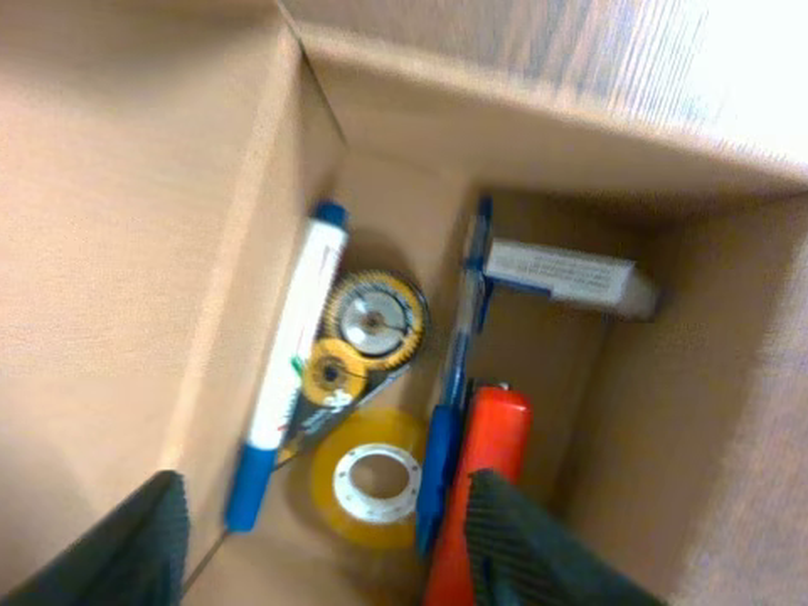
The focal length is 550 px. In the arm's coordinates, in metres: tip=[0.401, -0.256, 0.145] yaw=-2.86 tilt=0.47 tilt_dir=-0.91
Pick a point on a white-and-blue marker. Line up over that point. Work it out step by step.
White-and-blue marker: pixel (325, 236)
Going straight down, the gripper lands at: (389, 376)
Gap right in the picture: about -0.023 m
Gap up in the picture: about 0.057 m
Picture right, in the arm's axes = (cos(yaw), sin(yaw)) = (cos(-2.86), sin(-2.86)) = (-0.961, -0.278)
Picture up, in the arm's axes = (-sin(yaw), cos(yaw)) = (0.278, -0.961)
Move = gap right * picture right + gap up * picture up = -0.023 * (-0.961, -0.278) + 0.057 * (0.278, -0.961) = (0.038, -0.048) m
New position = tip + move = (0.401, -0.256) + (0.038, -0.048) = (0.439, -0.304) m
Length of the move = sqrt(0.038^2 + (-0.048)^2) = 0.061 m
Lined up to begin with (within 0.02 m)? 0.061 >= 0.02, so no
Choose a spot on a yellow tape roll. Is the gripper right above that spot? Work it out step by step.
Yellow tape roll: pixel (371, 519)
Going straight down, the gripper lands at: (389, 376)
Gap right in the picture: about -0.007 m
Gap up in the picture: about -0.060 m
Picture right, in the arm's axes = (cos(yaw), sin(yaw)) = (cos(-2.86), sin(-2.86)) = (-0.961, -0.278)
Picture up, in the arm's axes = (-sin(yaw), cos(yaw)) = (0.278, -0.961)
Move = gap right * picture right + gap up * picture up = -0.007 * (-0.961, -0.278) + (-0.060) * (0.278, -0.961) = (-0.010, 0.060) m
New position = tip + move = (0.401, -0.256) + (-0.010, 0.060) = (0.391, -0.196) m
Length of the move = sqrt((-0.010)^2 + 0.060^2) = 0.061 m
Lined up (within 0.02 m)? 0.061 >= 0.02, so no
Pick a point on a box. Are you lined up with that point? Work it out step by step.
Box: pixel (71, 154)
Going straight down, the gripper lands at: (389, 376)
Gap right in the picture: about -0.094 m
Gap up in the picture: about 0.078 m
Picture right, in the arm's axes = (cos(yaw), sin(yaw)) = (cos(-2.86), sin(-2.86)) = (-0.961, -0.278)
Picture up, in the arm's axes = (-sin(yaw), cos(yaw)) = (0.278, -0.961)
Move = gap right * picture right + gap up * picture up = -0.094 * (-0.961, -0.278) + 0.078 * (0.278, -0.961) = (0.112, -0.049) m
New position = tip + move = (0.401, -0.256) + (0.112, -0.049) = (0.513, -0.305) m
Length of the move = sqrt(0.112^2 + (-0.049)^2) = 0.122 m
Lined up (within 0.02 m)? 0.122 >= 0.02, so no
